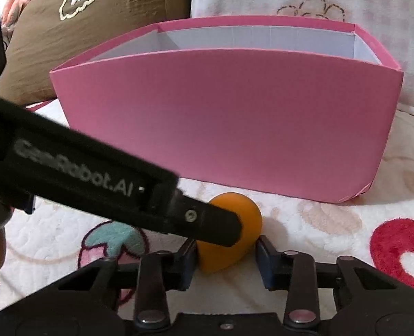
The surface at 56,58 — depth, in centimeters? 43.2 centimeters.
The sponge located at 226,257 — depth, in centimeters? 13.9 centimeters.
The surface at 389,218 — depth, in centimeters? 15.0 centimeters.
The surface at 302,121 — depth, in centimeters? 14.4 centimeters.
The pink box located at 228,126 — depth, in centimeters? 16.9 centimeters.
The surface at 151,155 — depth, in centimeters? 21.8 centimeters.
